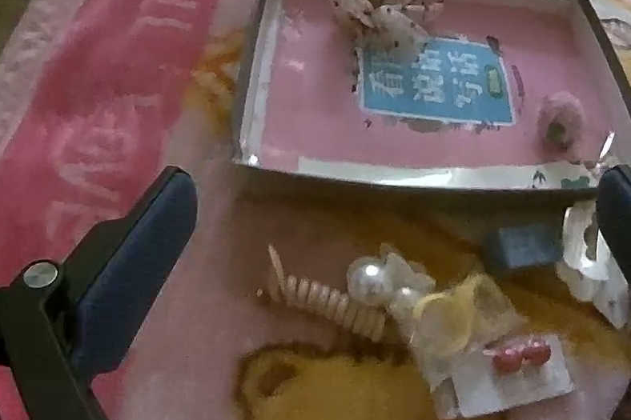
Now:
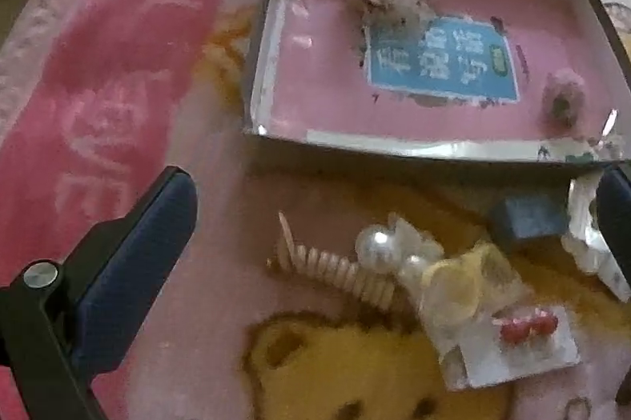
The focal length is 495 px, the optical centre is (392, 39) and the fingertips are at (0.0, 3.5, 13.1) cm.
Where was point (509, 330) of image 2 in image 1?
[501, 360]
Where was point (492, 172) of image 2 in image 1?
[486, 200]
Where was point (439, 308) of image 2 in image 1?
[430, 340]
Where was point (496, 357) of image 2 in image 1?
[488, 387]
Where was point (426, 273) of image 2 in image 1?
[417, 305]
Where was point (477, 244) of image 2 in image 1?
[470, 275]
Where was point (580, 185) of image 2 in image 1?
[576, 211]
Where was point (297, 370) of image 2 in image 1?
[289, 399]
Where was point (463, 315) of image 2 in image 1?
[455, 346]
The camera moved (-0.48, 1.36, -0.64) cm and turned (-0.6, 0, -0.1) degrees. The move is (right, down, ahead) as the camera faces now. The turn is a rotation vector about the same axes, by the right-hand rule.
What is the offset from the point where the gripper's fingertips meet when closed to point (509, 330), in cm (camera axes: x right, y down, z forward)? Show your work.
Same point in image 1: (501, 360)
Lens distortion: too large to triangulate
Estimated depth ≈ 22.9 cm
Right of the camera ≈ 6.4 cm
Down from the camera ≈ 15.8 cm
From the fingertips = (right, down, depth) - fingertips = (6.4, 15.8, 22.9) - (0.0, 3.5, 13.1) = (6.4, 12.3, 9.8) cm
Between the fingers? no
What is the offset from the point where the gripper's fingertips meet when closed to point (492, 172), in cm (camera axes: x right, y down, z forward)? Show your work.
Same point in image 1: (486, 200)
Lens distortion: too large to triangulate
Estimated depth ≈ 29.8 cm
Right of the camera ≈ 6.3 cm
Down from the camera ≈ 8.4 cm
From the fingertips = (right, down, depth) - fingertips = (6.3, 8.4, 29.8) - (0.0, 3.5, 13.1) = (6.3, 4.9, 16.7) cm
Between the fingers? no
